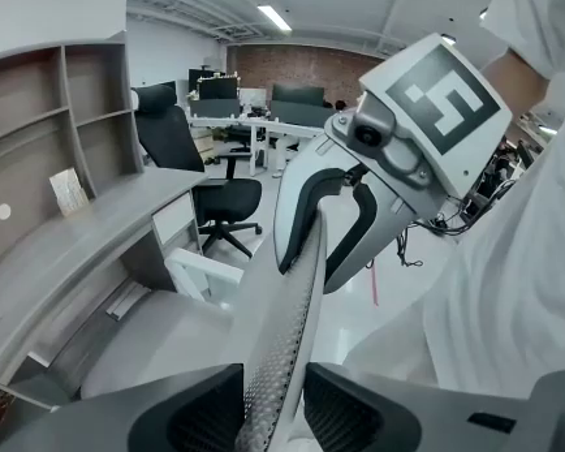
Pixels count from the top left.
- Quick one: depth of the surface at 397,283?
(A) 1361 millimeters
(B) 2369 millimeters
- (A)
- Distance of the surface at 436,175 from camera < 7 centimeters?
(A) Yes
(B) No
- (B)
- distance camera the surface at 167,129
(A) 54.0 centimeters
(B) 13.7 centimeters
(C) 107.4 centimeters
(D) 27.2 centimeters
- (C)
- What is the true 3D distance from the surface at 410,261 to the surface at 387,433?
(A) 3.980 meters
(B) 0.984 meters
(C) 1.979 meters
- (C)
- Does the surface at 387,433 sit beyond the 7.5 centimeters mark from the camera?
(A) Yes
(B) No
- (B)
